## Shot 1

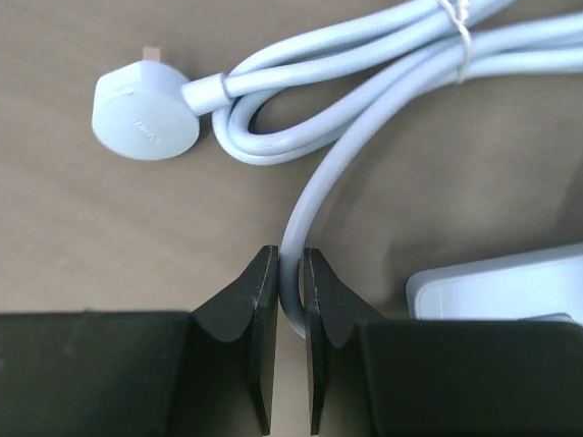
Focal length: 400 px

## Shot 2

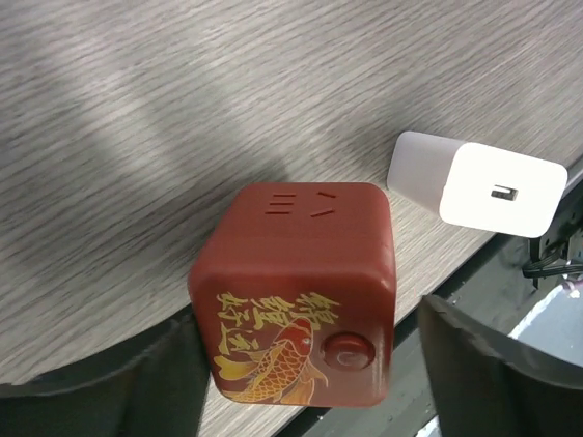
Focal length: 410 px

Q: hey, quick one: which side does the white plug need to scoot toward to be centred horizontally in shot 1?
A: right
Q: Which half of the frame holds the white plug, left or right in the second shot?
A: right
